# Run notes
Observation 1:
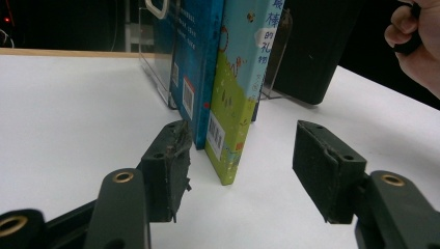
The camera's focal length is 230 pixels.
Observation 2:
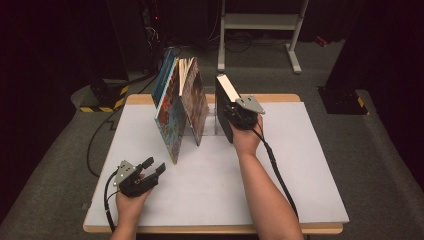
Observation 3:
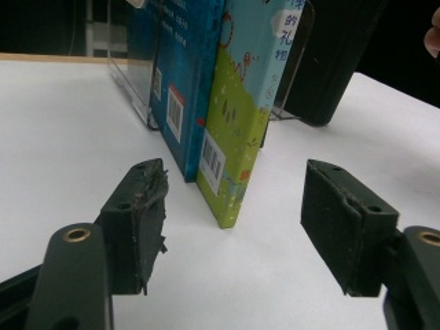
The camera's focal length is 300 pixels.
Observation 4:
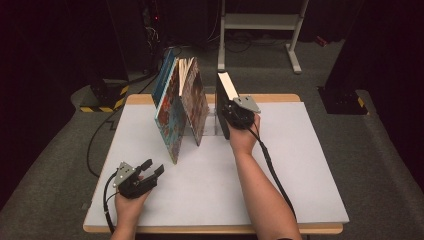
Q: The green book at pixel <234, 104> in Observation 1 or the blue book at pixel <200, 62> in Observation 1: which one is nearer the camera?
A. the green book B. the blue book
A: A. the green book
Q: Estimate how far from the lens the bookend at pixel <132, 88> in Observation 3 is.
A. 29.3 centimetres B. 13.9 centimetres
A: A. 29.3 centimetres
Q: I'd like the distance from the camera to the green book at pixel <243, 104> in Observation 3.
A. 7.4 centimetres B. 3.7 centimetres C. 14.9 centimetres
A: C. 14.9 centimetres
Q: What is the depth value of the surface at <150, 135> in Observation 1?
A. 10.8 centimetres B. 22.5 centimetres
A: B. 22.5 centimetres
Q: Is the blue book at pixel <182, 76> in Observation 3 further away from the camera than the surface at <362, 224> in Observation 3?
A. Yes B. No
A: A. Yes
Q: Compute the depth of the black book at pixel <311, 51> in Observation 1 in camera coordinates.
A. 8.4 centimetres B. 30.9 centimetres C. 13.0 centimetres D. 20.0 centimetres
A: B. 30.9 centimetres
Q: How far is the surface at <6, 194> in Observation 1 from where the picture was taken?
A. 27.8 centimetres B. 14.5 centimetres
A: B. 14.5 centimetres
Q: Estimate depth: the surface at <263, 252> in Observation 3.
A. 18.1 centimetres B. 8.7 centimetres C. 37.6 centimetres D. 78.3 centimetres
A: A. 18.1 centimetres
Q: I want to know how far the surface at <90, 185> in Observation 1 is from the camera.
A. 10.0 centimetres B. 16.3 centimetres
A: B. 16.3 centimetres
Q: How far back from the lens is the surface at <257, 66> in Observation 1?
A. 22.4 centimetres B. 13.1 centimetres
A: B. 13.1 centimetres
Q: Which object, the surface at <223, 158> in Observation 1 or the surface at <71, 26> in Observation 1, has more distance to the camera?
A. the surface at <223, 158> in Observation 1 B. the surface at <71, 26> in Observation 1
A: B. the surface at <71, 26> in Observation 1
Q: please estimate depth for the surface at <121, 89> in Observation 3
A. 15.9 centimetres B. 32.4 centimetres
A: B. 32.4 centimetres
